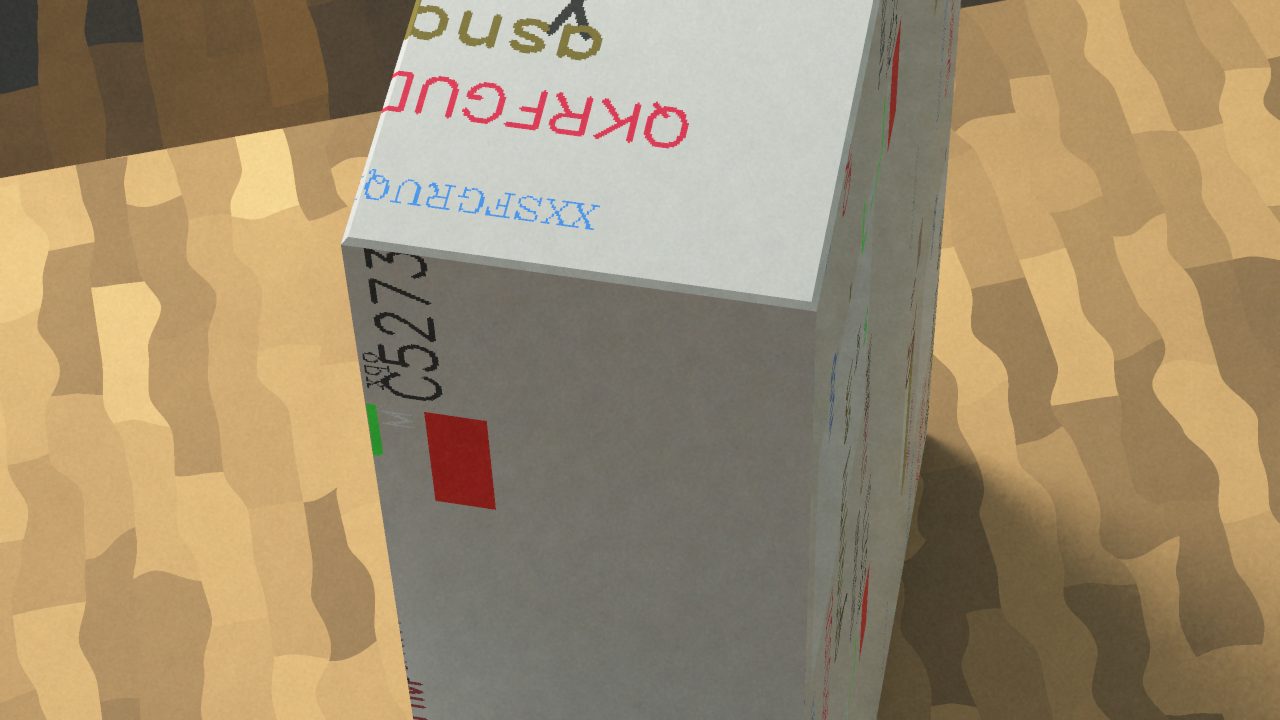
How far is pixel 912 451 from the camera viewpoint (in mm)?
720

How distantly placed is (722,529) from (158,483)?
32.4 centimetres

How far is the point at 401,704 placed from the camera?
0.74 meters

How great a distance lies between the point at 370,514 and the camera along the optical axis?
765mm

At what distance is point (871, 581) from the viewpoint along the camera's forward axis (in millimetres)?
635

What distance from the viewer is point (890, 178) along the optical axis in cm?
52.8

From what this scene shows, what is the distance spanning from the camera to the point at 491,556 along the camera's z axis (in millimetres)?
488

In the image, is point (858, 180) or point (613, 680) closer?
point (858, 180)

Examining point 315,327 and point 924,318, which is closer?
point 924,318

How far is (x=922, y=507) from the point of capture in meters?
0.76

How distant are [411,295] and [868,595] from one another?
0.21 metres

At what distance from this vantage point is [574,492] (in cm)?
47.0

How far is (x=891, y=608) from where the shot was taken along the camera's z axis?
2.384ft

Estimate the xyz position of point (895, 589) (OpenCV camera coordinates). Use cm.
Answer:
(5.5, 4.9, 73.2)

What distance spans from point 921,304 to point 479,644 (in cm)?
18.9

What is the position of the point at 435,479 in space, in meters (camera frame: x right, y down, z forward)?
(-0.028, 0.017, 0.474)

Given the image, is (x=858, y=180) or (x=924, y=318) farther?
(x=924, y=318)

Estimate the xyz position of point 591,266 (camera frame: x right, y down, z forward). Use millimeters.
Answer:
(-6, -12, 430)

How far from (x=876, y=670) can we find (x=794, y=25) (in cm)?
27.2

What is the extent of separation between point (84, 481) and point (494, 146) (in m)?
0.35

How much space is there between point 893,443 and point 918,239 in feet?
0.13

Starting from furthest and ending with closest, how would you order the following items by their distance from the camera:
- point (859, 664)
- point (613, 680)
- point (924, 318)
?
point (924, 318) > point (859, 664) > point (613, 680)

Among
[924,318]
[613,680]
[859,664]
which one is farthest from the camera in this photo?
[924,318]
